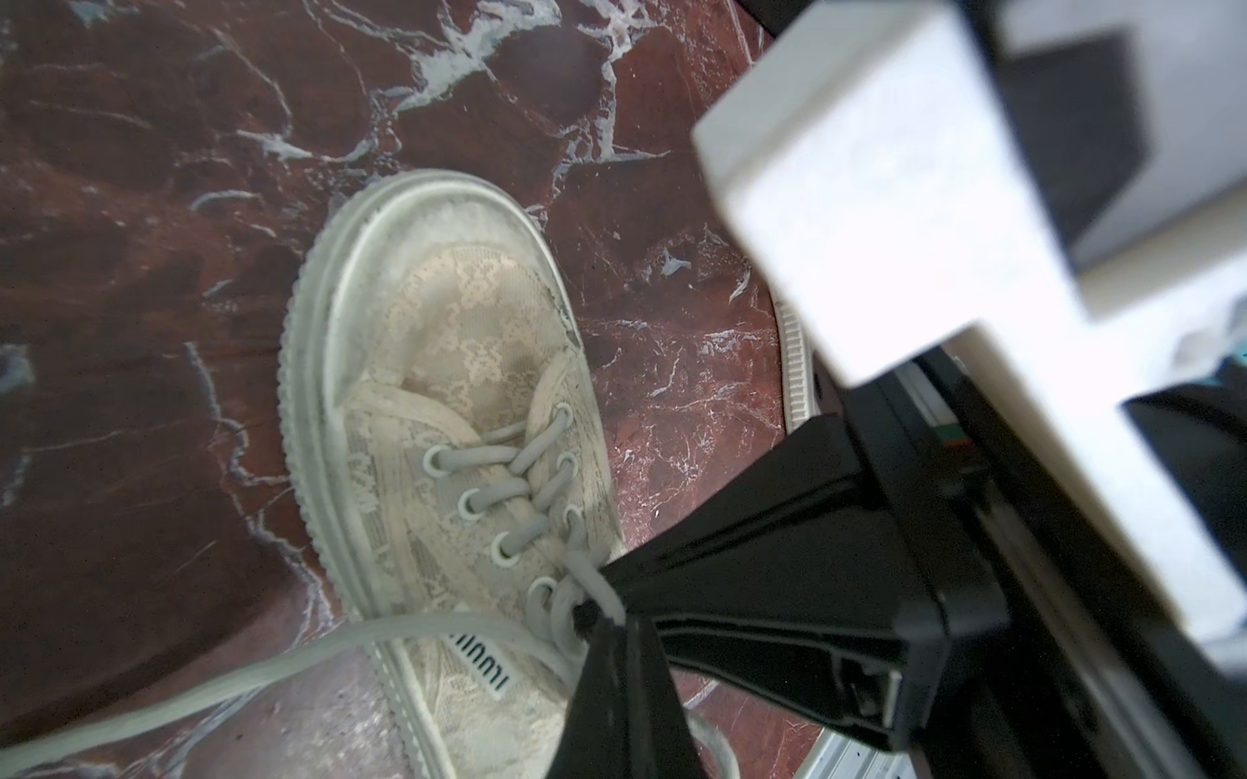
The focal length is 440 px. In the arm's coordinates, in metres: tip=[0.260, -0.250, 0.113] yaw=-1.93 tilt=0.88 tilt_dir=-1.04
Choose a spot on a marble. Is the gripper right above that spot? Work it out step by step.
Marble: pixel (197, 123)
Spot straight below the gripper: (565, 607)
Gap right in the picture ~ -0.096 m
Gap up in the picture ~ 0.135 m
Picture right, in the arm's axes = (cos(yaw), sin(yaw)) = (cos(-1.93), sin(-1.93)) = (-0.352, -0.936)
Picture up, in the arm's axes = (-sin(yaw), cos(yaw)) = (0.936, -0.352)
Move = gap right * picture right + gap up * picture up = -0.096 * (-0.352, -0.936) + 0.135 * (0.936, -0.352) = (0.160, 0.042) m
Goal = tip + move = (0.260, -0.250) + (0.160, 0.042) = (0.420, -0.208) m
Length of the move = sqrt(0.160**2 + 0.042**2) = 0.165 m
Lined up (within 0.02 m)? 0.165 >= 0.02, so no
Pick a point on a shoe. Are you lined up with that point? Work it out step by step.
Shoe: pixel (443, 436)
Spot straight below the gripper: (565, 607)
Gap right in the picture ~ -0.027 m
Gap up in the picture ~ 0.042 m
Picture right, in the arm's axes = (cos(yaw), sin(yaw)) = (cos(-1.93), sin(-1.93)) = (-0.352, -0.936)
Picture up, in the arm's axes = (-sin(yaw), cos(yaw)) = (0.936, -0.352)
Move = gap right * picture right + gap up * picture up = -0.027 * (-0.352, -0.936) + 0.042 * (0.936, -0.352) = (0.049, 0.010) m
Goal = tip + move = (0.260, -0.250) + (0.049, 0.010) = (0.309, -0.240) m
Length of the move = sqrt(0.049**2 + 0.010**2) = 0.050 m
Lined up (within 0.02 m)? 0.050 >= 0.02, so no
